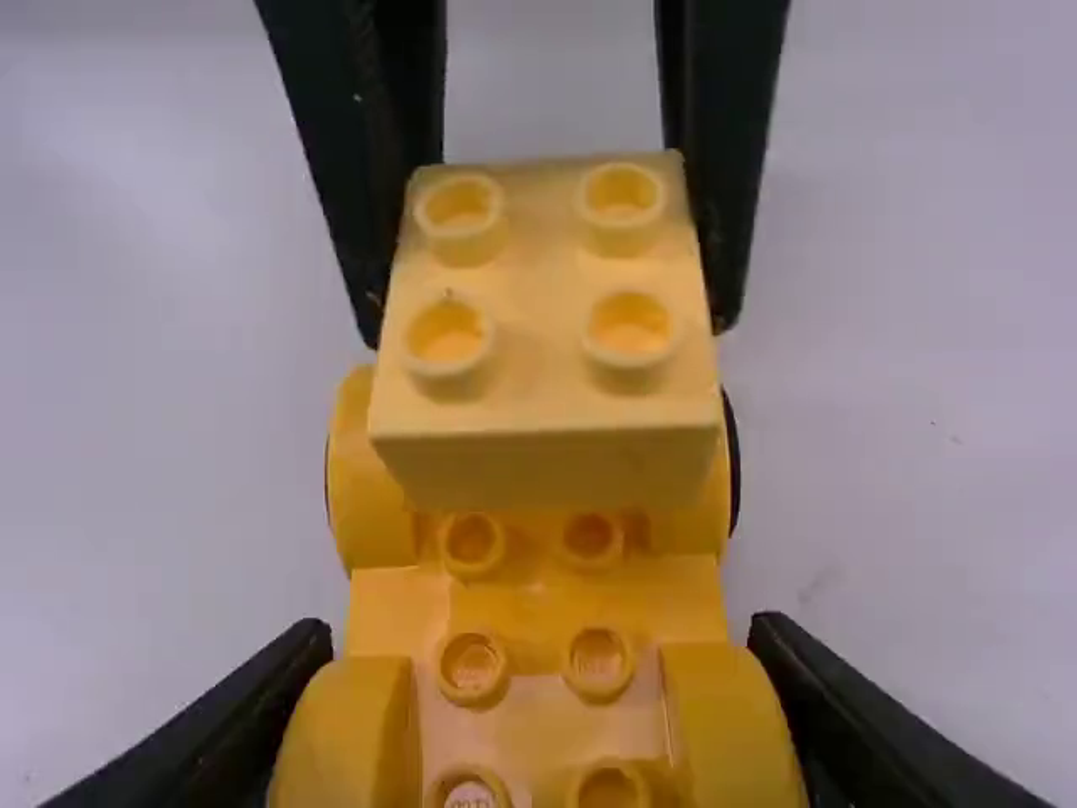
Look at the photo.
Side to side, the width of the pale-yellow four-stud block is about 1.3 in.
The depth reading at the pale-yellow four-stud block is 2.5 in.
